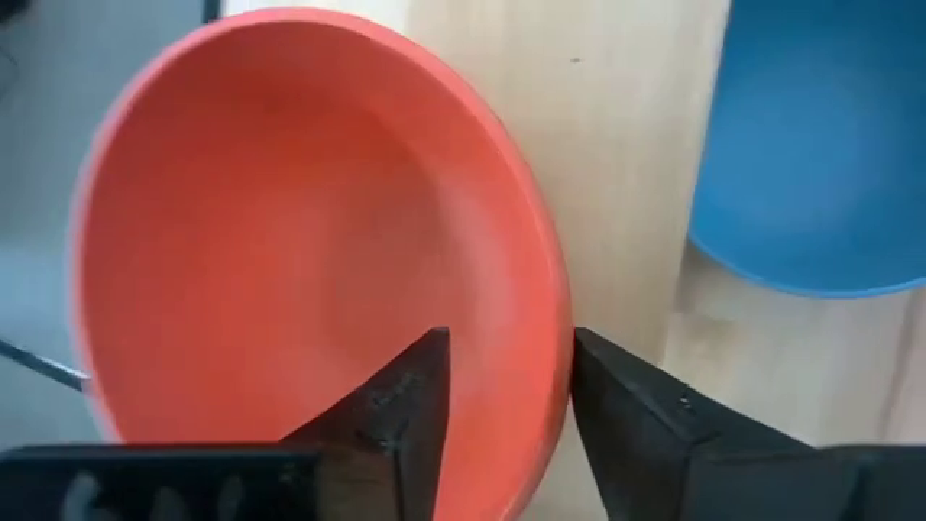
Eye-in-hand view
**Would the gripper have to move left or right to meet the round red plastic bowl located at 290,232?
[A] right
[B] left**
B

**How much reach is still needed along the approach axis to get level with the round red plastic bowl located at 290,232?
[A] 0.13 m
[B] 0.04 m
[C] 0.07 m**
C

